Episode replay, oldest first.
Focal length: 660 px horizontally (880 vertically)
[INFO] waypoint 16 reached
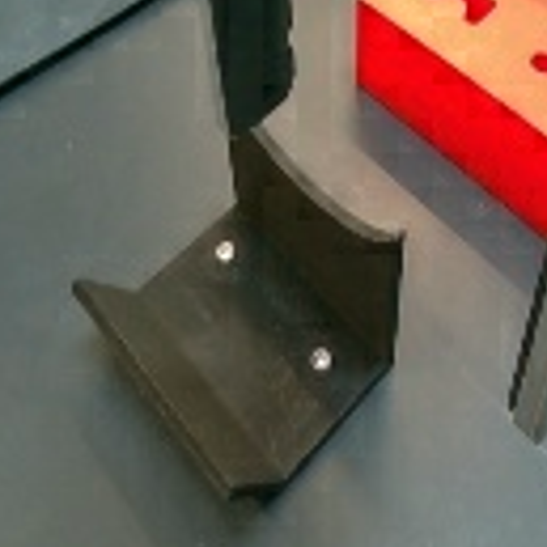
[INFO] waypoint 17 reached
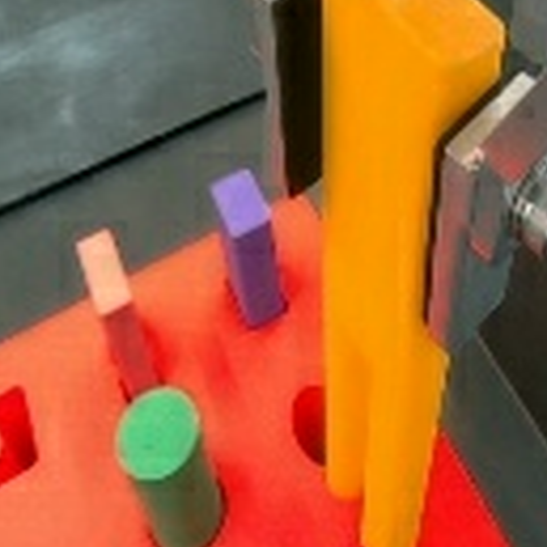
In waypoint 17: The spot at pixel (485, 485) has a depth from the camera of 337mm.
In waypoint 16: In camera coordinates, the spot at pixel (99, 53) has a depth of 483mm.
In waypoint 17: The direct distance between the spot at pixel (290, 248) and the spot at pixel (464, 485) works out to 144mm.
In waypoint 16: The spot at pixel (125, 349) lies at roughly 311mm from the camera.
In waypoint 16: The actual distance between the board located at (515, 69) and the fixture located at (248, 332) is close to 187mm.
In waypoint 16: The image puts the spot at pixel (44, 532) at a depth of 310mm.
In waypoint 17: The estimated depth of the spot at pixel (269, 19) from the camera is 132mm.
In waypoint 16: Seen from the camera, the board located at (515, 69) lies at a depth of 369mm.
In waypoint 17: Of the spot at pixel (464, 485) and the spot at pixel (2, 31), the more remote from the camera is the spot at pixel (2, 31).
